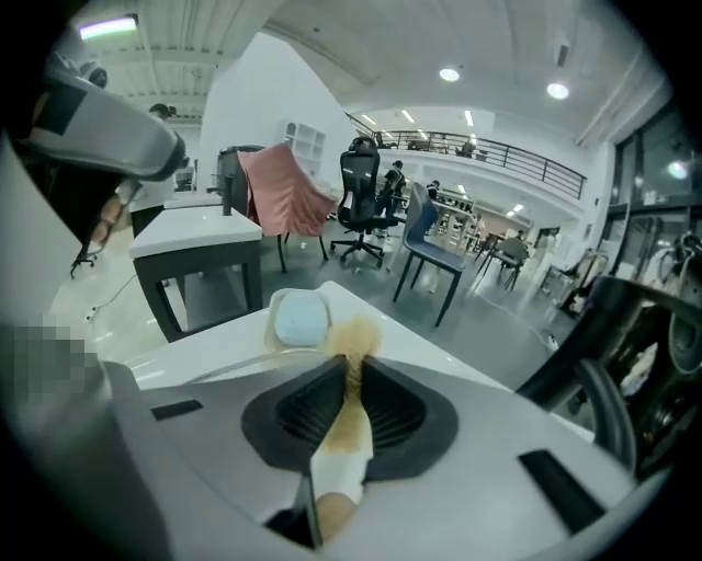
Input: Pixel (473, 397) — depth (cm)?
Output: 12.9
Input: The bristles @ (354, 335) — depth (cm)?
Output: 10.7
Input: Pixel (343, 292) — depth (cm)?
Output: 26.0
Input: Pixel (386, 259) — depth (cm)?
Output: 184.3
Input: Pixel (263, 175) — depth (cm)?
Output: 83.5
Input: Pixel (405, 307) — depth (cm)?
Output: 108.7
